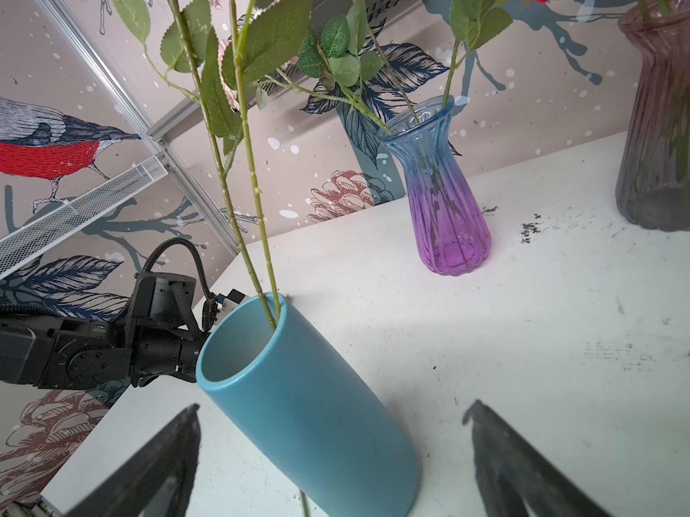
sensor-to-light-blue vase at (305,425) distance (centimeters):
18.4
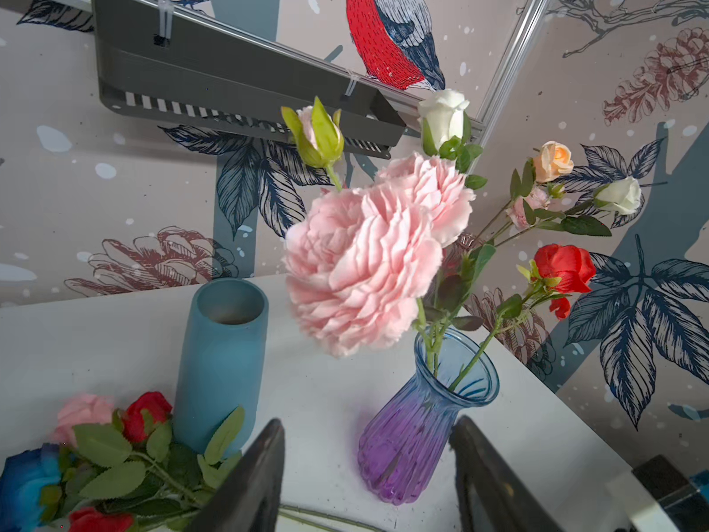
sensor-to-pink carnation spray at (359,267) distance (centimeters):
11.7
